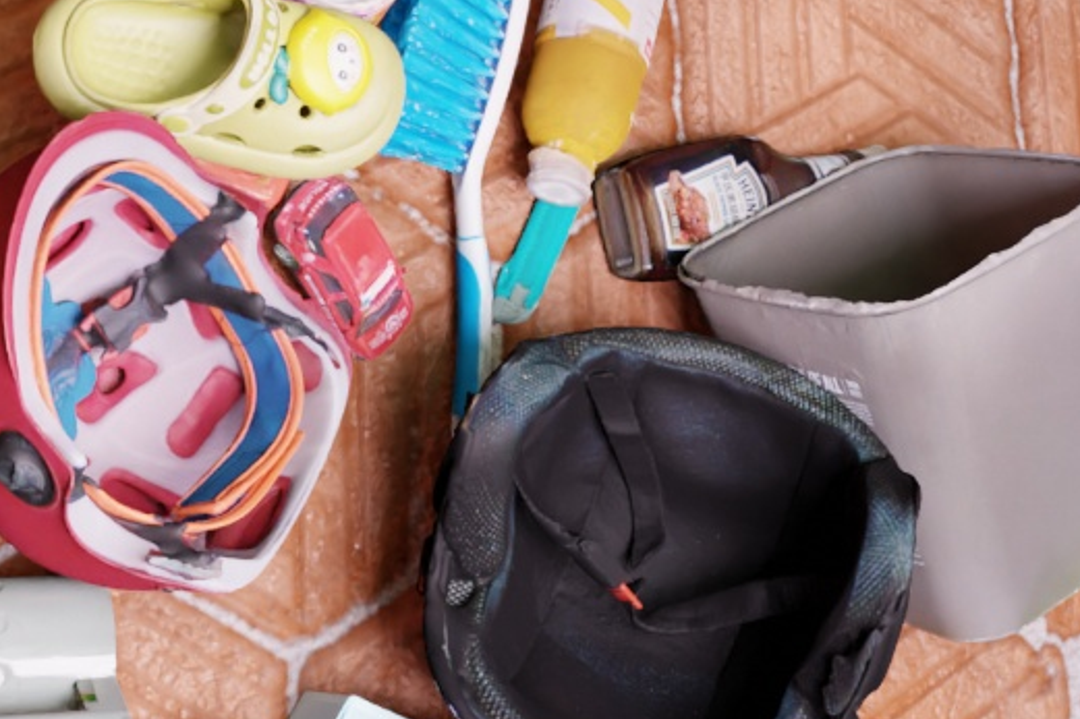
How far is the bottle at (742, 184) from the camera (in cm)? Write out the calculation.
Edge pixels: (598, 216), (881, 151)
Physical size ≈ 17.4 cm
Apparent size = √((881 - 598)² + (216 - 151)²) = 290 px
Focal length ≈ 1900 px
Distance from the camera = focal length × physical size / apparent size = 1900 × 17.4 / 290 = 114.0 cm
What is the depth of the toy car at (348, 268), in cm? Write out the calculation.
Edge pixels: (291, 190), (393, 343)
Physical size ≈ 9.8 cm
Apparent size = √((393 - 291)² + (343 - 190)²) = 184 px
Distance from the camera = focal length × physical size / apparent size = 1900 × 9.8 / 184 = 101.2 cm
